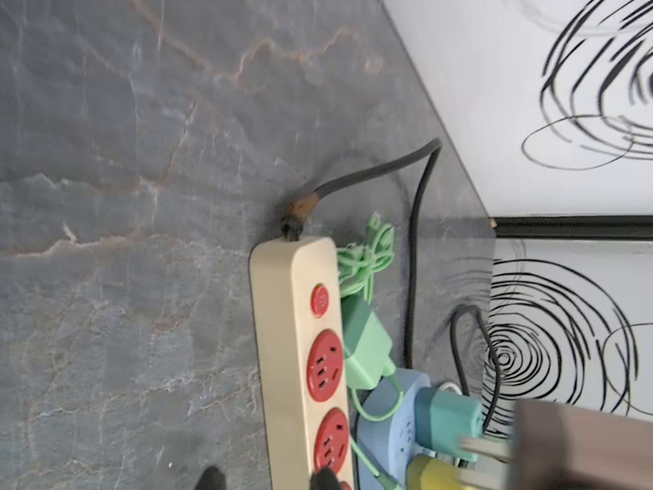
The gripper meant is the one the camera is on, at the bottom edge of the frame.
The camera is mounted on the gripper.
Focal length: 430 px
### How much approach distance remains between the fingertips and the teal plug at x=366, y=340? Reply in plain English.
The teal plug at x=366, y=340 lies ahead of the gripper tips, along the gripper axis, by 16.2 cm.

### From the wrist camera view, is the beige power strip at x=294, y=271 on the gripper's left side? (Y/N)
N

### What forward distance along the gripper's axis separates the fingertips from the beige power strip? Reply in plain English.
Counting only the direction the gripper points, the beige power strip is ahead of the jaw tips by 12.7 cm.

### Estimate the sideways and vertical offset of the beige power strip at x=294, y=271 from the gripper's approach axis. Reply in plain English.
Aligning the claw with the beige power strip at x=294, y=271 in gripper coordinates takes 1.2 cm right and 2.6 cm down.

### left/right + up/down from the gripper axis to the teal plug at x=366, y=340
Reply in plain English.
The in-plane displacement from the gripper axis to the teal plug at x=366, y=340 amounts to 6.4 cm right and 9.7 cm down.

